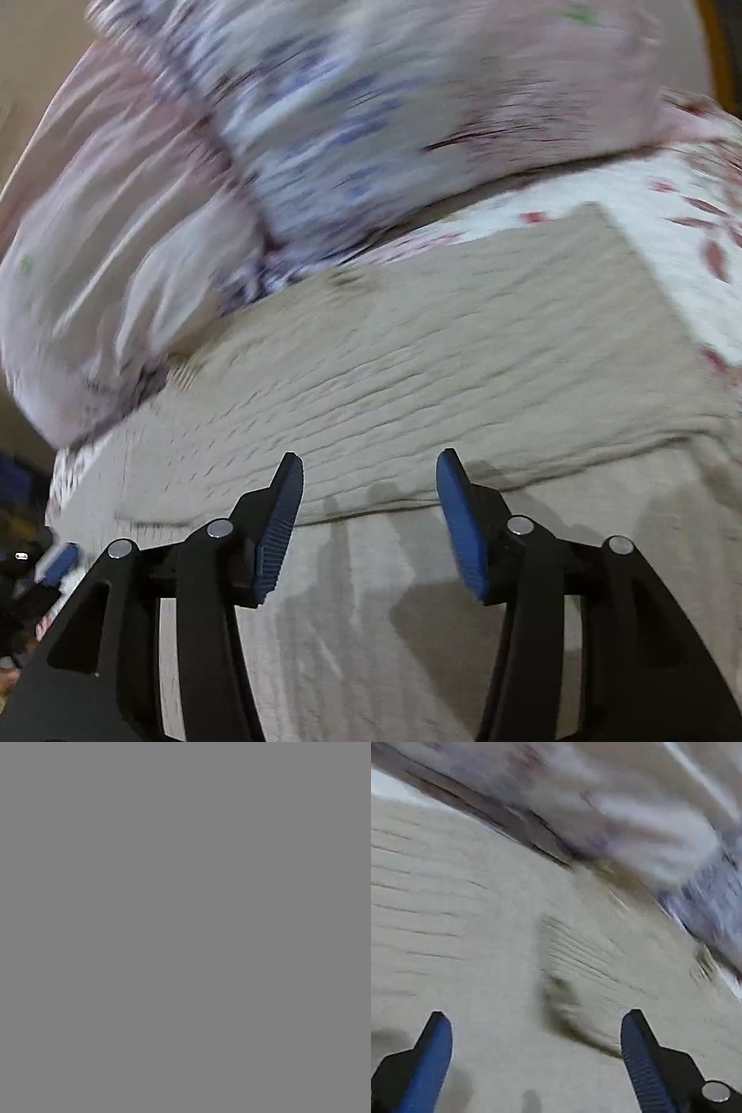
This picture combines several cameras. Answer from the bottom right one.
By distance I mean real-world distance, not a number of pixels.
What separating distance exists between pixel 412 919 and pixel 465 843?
77 mm

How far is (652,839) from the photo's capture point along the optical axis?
0.31 meters

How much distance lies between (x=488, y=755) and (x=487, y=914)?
0.354 feet

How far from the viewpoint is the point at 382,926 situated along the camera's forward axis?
176 mm

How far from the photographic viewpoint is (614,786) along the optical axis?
271mm

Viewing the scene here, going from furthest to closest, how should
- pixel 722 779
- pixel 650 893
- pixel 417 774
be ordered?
pixel 650 893, pixel 722 779, pixel 417 774

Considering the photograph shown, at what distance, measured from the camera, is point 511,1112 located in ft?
0.55

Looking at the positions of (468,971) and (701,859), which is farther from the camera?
(701,859)

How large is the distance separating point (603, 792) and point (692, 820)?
0.10 metres

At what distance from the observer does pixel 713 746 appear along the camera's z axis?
262mm

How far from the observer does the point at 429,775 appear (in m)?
0.26

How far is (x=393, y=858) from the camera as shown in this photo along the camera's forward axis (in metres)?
0.20

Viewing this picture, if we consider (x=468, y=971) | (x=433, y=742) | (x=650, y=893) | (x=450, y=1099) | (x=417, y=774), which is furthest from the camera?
(x=650, y=893)

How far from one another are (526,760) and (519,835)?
74mm

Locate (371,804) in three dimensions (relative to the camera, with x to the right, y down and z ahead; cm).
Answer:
(-11.5, -7.7, 20.9)

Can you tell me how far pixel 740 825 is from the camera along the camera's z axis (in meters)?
0.39

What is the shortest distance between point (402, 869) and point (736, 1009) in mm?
427

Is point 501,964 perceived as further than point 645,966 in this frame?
No

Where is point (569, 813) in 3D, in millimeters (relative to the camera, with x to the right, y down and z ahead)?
(11, -88, 286)

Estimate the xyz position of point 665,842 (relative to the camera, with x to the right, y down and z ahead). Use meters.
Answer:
(0.095, -0.074, 0.318)

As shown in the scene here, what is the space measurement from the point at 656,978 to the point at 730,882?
0.17 metres

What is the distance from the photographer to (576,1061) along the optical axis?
0.21 meters

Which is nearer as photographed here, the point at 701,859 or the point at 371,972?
the point at 371,972
